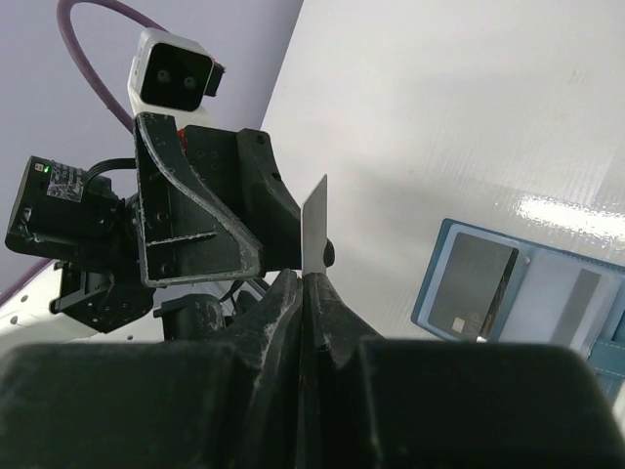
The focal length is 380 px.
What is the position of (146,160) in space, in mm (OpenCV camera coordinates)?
(-92, -40, 216)

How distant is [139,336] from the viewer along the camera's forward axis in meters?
0.436

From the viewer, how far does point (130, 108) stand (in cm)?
61.9

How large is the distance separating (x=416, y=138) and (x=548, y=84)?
5.04 inches

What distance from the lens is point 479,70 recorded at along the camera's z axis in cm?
36.5

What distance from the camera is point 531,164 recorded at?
310 millimetres

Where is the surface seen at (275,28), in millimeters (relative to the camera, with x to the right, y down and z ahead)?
(-64, -379, 713)

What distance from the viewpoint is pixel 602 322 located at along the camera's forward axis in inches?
9.43

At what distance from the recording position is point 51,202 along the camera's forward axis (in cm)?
24.3

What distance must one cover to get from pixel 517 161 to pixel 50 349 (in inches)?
13.95

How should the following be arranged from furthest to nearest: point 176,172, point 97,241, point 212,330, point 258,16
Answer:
1. point 258,16
2. point 212,330
3. point 97,241
4. point 176,172

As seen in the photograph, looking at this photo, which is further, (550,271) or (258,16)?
(258,16)

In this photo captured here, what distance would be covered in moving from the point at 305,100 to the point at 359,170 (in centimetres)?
19.3

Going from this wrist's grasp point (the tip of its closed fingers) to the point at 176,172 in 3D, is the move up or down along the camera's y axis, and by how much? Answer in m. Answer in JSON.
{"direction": "up", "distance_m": 0.050}

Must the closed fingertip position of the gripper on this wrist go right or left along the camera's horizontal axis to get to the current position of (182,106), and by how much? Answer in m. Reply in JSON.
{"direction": "left", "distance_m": 0.084}

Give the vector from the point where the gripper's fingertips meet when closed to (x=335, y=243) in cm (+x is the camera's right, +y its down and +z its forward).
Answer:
(3.4, -0.4, 32.2)

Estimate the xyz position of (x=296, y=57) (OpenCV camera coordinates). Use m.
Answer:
(-0.023, -0.293, 0.642)

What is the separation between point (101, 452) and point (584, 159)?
342mm

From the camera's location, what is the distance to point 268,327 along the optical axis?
0.086 metres

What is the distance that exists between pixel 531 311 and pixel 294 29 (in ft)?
1.948

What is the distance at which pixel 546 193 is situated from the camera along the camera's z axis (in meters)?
0.297

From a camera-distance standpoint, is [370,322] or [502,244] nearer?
[502,244]

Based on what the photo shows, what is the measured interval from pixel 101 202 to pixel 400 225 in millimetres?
276

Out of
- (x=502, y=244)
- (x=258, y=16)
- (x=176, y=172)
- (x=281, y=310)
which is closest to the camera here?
(x=281, y=310)

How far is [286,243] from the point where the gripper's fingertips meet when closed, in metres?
0.077

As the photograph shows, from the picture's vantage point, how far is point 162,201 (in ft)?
0.704

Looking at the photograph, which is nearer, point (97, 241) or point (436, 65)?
point (97, 241)
